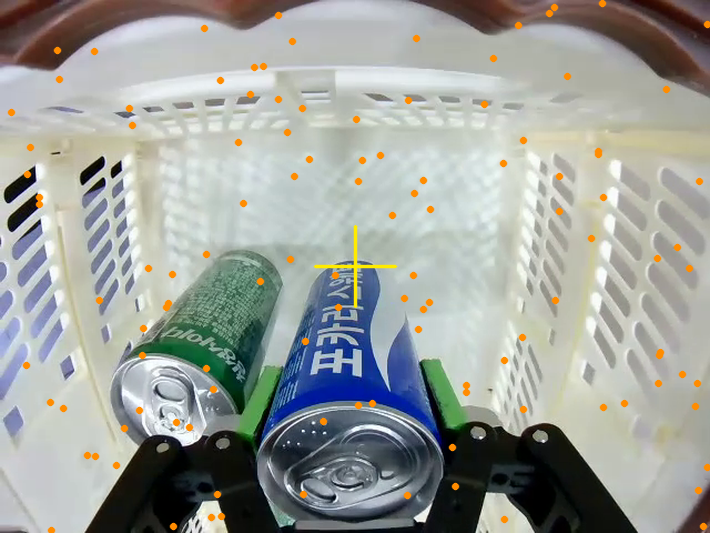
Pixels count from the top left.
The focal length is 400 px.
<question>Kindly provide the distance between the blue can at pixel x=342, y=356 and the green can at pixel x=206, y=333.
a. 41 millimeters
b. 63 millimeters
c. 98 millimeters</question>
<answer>b</answer>
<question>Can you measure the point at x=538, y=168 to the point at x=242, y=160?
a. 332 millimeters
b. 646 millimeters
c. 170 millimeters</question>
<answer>c</answer>
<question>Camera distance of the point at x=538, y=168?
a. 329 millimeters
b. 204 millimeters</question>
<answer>b</answer>
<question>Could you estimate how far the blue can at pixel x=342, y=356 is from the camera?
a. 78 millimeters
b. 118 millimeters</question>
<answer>b</answer>
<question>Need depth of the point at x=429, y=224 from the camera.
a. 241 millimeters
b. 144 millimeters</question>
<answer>a</answer>
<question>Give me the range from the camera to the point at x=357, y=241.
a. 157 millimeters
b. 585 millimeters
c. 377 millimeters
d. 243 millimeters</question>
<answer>d</answer>
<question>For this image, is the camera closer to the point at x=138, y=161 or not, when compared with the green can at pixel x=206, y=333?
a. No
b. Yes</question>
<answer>a</answer>
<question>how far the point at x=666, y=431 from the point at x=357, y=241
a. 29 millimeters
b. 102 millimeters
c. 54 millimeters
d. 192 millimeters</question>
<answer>d</answer>
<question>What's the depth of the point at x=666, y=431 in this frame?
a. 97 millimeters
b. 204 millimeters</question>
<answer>a</answer>
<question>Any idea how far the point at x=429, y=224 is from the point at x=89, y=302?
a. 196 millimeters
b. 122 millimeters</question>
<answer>a</answer>
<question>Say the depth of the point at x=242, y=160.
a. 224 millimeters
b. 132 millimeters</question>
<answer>a</answer>
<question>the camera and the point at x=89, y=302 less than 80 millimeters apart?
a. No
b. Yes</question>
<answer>a</answer>
